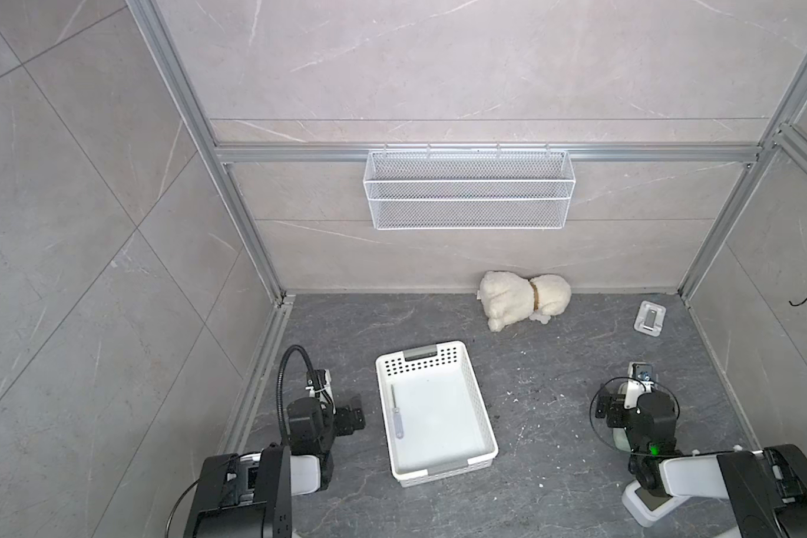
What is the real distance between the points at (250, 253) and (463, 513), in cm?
83.6
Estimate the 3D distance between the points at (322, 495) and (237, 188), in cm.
72.4
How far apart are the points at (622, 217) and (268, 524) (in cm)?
100.8
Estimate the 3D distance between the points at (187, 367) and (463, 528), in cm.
63.9
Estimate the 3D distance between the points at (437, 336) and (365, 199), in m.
0.401
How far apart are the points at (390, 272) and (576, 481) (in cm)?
73.3
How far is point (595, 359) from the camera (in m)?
1.092
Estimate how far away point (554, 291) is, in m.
1.114
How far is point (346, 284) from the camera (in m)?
1.257
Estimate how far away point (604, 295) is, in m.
1.237
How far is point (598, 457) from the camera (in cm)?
92.6
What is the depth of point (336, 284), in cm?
125.5
